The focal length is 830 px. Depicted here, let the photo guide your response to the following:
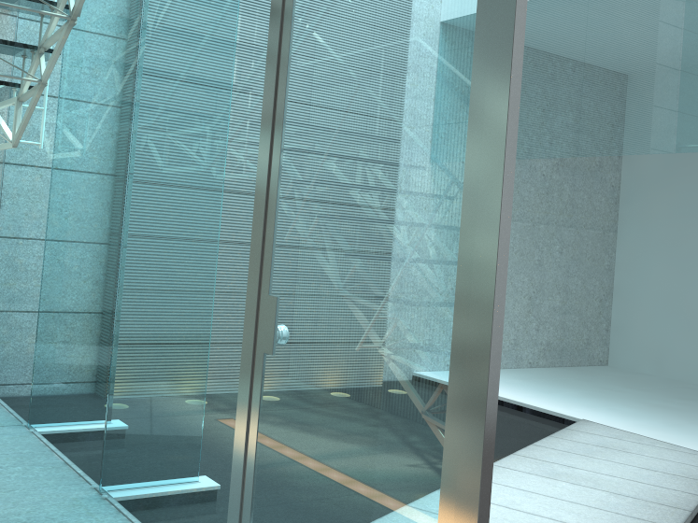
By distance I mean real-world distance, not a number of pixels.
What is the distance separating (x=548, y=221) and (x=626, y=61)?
2.33 metres

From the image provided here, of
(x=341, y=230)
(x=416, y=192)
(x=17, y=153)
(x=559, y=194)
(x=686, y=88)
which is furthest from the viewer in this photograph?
(x=559, y=194)

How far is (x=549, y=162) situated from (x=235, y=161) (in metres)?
5.20

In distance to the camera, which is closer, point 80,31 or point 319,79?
point 319,79

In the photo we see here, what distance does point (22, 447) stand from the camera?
3.39 m

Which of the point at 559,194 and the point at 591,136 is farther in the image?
the point at 559,194

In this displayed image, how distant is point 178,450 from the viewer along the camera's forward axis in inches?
96.1

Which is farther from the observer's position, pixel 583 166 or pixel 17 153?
pixel 583 166

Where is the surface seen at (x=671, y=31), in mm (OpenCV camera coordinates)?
(1811, -1295, 4646)

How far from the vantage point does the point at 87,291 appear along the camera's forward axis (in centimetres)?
316

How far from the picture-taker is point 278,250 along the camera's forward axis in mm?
2036

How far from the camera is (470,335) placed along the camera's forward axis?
148 centimetres

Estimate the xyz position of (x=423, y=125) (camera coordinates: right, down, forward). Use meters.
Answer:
(0.15, -0.27, 1.62)

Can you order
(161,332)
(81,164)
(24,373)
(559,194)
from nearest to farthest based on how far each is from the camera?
(161,332) < (81,164) < (24,373) < (559,194)

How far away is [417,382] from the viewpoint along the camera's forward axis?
1603 millimetres

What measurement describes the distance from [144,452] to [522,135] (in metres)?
3.68

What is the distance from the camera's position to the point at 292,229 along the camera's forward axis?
1988 mm

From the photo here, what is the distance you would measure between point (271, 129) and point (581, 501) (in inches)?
83.6

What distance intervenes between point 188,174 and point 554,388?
4.28m

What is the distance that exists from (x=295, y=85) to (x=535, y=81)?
375cm

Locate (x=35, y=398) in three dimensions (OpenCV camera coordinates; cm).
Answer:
(-137, 60, 362)

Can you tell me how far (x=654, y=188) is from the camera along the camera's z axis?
7.31 meters

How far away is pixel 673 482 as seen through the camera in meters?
3.79
